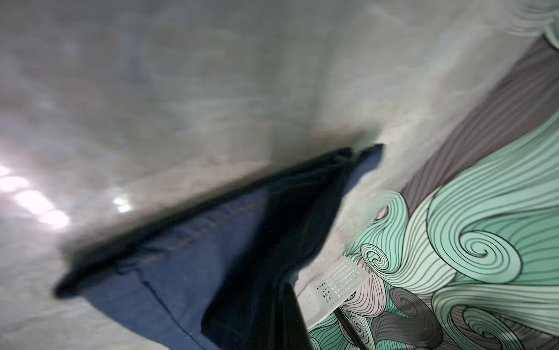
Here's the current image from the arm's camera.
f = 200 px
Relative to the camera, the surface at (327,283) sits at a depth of 68.0 cm.
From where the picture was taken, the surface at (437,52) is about 12.4 cm away.
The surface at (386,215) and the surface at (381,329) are 52.8 cm apart.
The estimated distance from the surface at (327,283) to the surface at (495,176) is 52.4 cm.
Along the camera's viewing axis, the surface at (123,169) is 6.0 cm out.
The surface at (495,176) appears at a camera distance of 35.3 cm.
